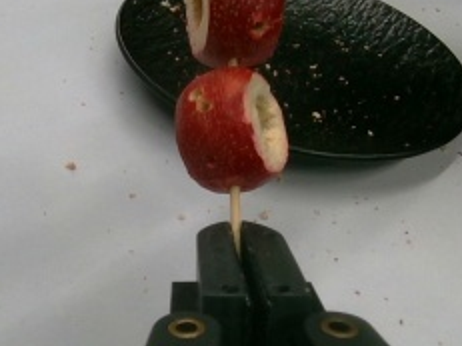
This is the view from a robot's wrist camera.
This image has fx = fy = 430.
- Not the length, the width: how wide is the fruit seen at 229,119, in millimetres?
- Approx. 24 mm
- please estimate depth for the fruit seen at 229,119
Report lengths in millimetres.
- Approx. 90 mm
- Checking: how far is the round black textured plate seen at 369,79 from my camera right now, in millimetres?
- Approx. 262 mm
